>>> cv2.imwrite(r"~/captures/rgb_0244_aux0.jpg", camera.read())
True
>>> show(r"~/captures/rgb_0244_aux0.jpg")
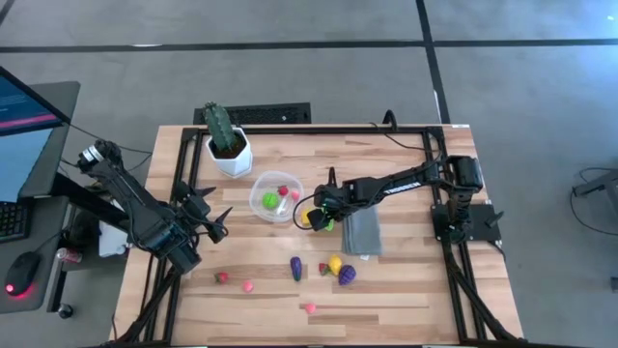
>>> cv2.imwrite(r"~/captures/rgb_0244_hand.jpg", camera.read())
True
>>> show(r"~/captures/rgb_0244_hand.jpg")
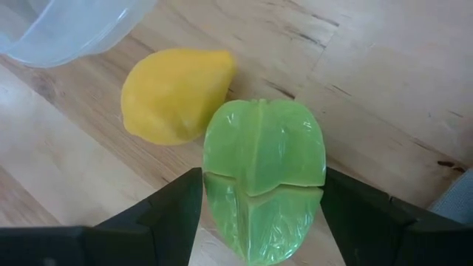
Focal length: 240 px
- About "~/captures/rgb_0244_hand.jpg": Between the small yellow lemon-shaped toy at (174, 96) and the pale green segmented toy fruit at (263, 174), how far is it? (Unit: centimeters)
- 4.8 cm
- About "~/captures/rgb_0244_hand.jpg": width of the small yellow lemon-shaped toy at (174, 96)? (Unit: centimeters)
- 4.7 cm
